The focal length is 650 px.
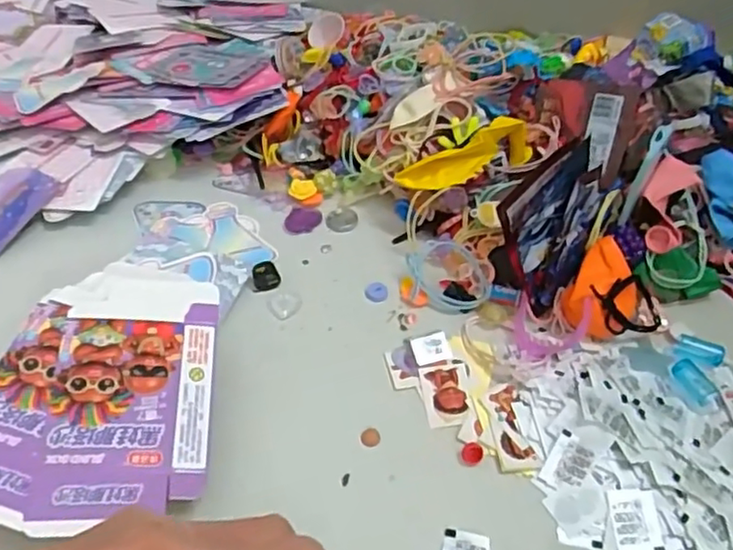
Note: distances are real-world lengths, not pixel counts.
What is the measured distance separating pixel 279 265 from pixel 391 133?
13.3 cm

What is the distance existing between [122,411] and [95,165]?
0.820 ft

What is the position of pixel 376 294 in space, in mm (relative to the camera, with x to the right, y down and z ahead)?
(7, 14, 458)

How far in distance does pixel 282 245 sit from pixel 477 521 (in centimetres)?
24.6

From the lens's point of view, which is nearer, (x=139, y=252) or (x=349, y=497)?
(x=349, y=497)

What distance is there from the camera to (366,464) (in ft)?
1.221

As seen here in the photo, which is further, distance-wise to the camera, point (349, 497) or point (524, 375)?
point (524, 375)

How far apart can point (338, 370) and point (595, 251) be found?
0.183 metres

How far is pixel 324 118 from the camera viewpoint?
54.5 cm

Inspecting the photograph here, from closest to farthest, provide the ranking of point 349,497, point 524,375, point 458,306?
point 349,497, point 524,375, point 458,306

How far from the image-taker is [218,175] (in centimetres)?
55.1

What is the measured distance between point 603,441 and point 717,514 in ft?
0.218

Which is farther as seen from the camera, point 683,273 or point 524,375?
point 683,273

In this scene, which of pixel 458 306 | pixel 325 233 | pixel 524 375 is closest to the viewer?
pixel 524 375

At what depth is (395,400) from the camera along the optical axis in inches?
15.77

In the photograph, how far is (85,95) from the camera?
1.836 ft

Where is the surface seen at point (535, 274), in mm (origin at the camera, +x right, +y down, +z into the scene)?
(110, 0, 422)

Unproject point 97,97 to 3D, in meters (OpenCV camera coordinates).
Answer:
(-0.234, -0.154, 0.561)

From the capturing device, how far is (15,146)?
543 mm

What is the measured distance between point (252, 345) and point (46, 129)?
0.279 meters

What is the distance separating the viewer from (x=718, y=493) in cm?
35.1

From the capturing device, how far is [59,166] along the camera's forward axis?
1.707 feet

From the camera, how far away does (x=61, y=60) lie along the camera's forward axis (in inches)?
24.52
